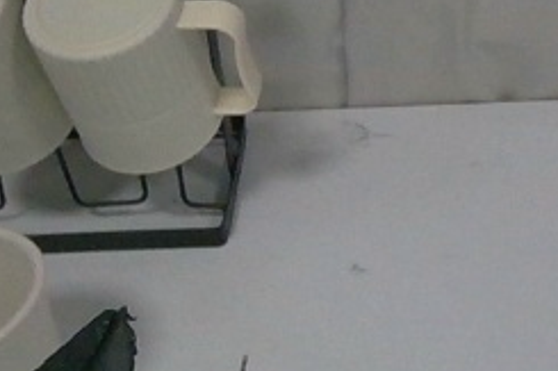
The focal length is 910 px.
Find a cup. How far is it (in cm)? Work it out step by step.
Location: (115, 33)
Endpoints: (58, 93), (230, 3)
Apparent span = √((230 − 58)² + (93 − 3)²) = 194 px
Real span ≈ 9.3 cm
Distance = focal length × real span ÷ apparent span = 910 × 9.3 ÷ 194 = 43.6 cm
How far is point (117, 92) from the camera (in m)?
0.44
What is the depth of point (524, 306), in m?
0.47
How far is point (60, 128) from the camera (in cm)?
48.0
